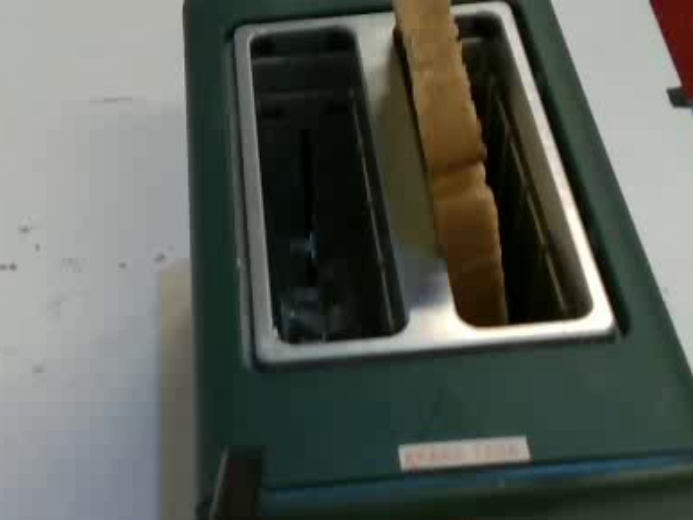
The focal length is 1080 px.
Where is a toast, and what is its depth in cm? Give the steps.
Pixel: (448, 162)
Opposite edges: (419, 139), (480, 127)
Apparent size = √((480 − 419)² + (139 − 127)²) = 62 px
Real size ≈ 1.6 cm
Distance = focal length × real size ÷ apparent size = 1080 × 1.6 ÷ 62 = 27.9 cm
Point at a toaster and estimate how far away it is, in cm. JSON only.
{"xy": [663, 411], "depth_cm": 25.6}
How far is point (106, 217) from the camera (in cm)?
52.3
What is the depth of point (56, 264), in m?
0.506
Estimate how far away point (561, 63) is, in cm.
33.5
